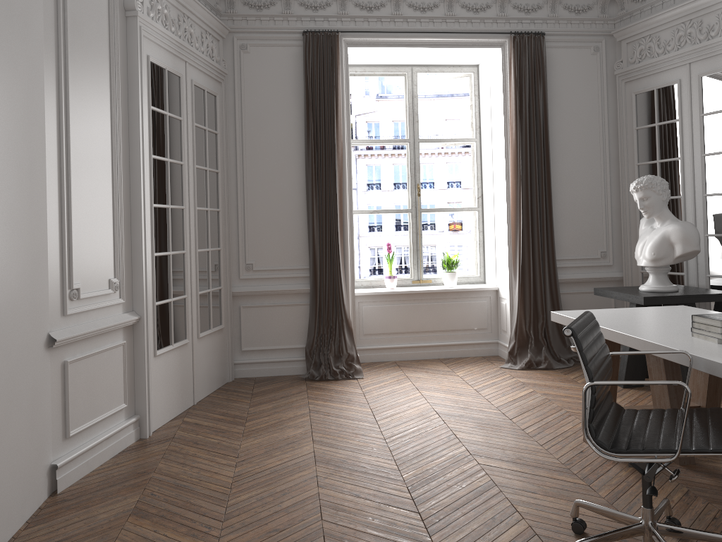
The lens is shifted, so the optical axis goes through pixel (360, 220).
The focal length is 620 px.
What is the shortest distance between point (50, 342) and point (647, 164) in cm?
504

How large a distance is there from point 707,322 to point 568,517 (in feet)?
3.53

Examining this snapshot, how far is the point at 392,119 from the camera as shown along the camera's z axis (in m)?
9.45

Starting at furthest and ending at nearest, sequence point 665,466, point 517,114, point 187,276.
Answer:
point 517,114 → point 187,276 → point 665,466

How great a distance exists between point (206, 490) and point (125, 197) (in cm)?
186

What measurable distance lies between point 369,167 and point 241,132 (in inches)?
154

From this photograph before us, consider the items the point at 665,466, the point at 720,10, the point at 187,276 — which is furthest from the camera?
the point at 720,10

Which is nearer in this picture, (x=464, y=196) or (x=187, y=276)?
(x=187, y=276)

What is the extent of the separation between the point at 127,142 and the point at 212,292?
1.63 metres

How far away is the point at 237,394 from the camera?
16.5ft

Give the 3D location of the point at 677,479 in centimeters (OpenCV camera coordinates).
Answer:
(159, 130, 313)

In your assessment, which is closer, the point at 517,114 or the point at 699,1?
the point at 699,1

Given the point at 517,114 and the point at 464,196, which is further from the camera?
the point at 464,196

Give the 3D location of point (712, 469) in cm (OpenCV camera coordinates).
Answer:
(183, 129, 324)

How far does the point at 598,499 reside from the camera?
2.93 meters

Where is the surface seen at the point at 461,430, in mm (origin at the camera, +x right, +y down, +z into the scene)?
(643, 1340, 3986)

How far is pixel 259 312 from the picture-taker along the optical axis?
18.6 feet

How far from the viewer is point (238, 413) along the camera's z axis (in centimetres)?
451

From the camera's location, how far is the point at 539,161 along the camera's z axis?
5.89 meters

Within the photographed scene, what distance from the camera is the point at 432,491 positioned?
3.07m

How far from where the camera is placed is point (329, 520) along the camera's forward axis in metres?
2.79

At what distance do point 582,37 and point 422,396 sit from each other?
3780 millimetres

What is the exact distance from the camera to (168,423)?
14.2ft
